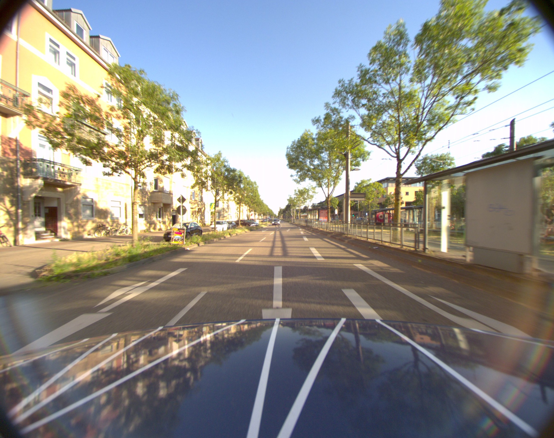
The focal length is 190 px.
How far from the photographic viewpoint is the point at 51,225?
13685mm

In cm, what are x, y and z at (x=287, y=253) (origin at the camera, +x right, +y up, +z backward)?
(45, -152, -911)

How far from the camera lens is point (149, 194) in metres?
23.1

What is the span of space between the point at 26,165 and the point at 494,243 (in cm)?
2162

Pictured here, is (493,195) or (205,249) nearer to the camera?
(493,195)

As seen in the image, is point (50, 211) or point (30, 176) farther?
point (50, 211)

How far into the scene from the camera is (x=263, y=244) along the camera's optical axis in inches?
496

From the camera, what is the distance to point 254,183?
3429 cm

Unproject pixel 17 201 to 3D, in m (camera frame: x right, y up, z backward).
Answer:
(-15.22, 1.13, -11.38)

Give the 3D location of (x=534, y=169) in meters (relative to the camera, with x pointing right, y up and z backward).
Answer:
(4.72, 0.94, -3.59)

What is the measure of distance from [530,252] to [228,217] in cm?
6115

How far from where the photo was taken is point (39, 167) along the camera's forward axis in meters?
12.4

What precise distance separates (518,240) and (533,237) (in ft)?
0.73

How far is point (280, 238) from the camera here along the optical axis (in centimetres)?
1542

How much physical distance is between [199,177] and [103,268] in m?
15.6

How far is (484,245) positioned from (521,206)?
1063mm

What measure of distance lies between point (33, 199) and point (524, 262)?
21434mm

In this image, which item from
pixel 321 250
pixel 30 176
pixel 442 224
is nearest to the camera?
pixel 442 224

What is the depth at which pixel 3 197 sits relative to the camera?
1079cm

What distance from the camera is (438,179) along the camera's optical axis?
5541 mm

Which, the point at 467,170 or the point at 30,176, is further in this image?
the point at 30,176

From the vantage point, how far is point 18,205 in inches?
448

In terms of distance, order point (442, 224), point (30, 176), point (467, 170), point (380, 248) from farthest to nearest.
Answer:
point (30, 176), point (380, 248), point (442, 224), point (467, 170)
